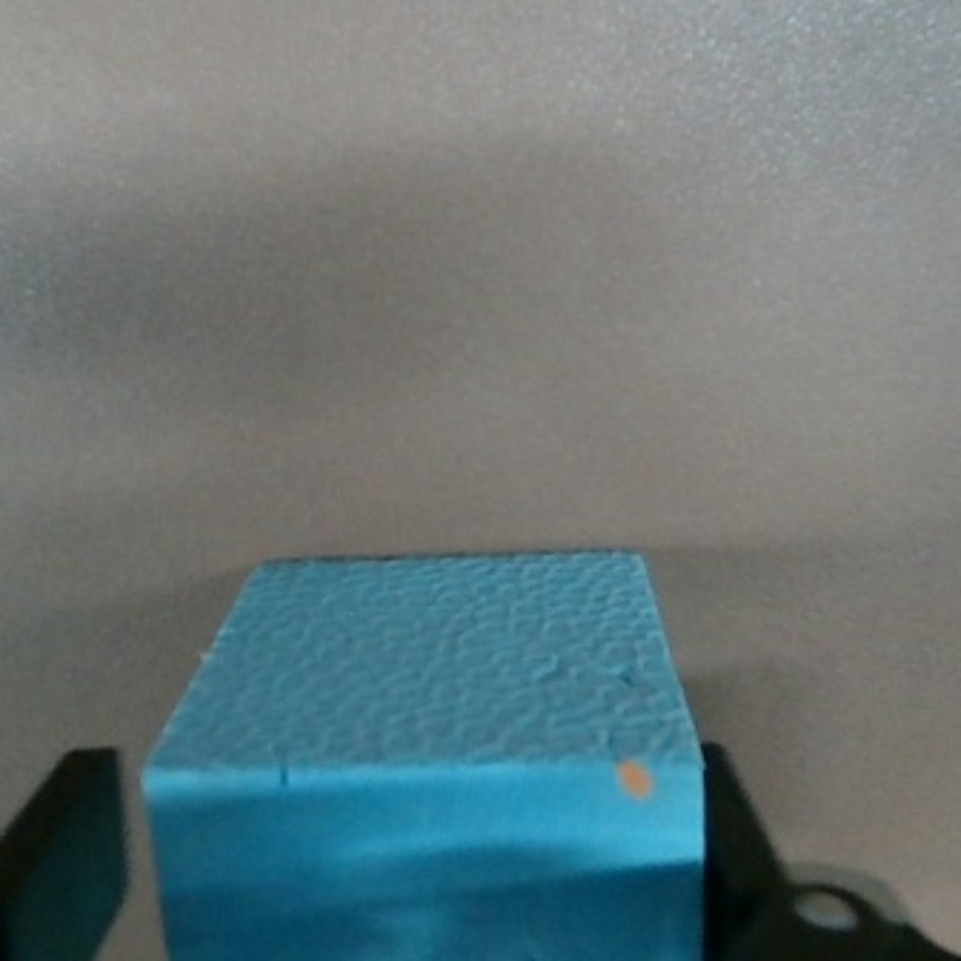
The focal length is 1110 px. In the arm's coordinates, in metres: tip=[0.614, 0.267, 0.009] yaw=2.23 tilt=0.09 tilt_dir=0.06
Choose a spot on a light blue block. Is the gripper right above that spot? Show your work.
Light blue block: pixel (427, 828)
Spot straight below the gripper: (397, 773)
Gap right in the picture ≈ 0.009 m
Gap up in the picture ≈ 0.022 m, after correcting for the viewing angle (in raw pixels, the point is below the landing spot)
Picture right, in the arm's axes = (cos(yaw), sin(yaw)) = (cos(2.23), sin(2.23)) = (-0.612, 0.790)
Picture up, in the arm's axes = (-sin(yaw), cos(yaw)) = (-0.790, -0.612)
Move = gap right × picture right + gap up × picture up = 0.009 × (-0.612, 0.790) + 0.022 × (-0.790, -0.612) = (-0.023, -0.006) m
Goal = tip + move = (0.614, 0.267) + (-0.023, -0.006) = (0.591, 0.261) m
Distance to move = √((-0.023)² + (-0.006)²) = 0.024 m
Lined up (within 0.02 m)? 0.024 ≥ 0.02, so no
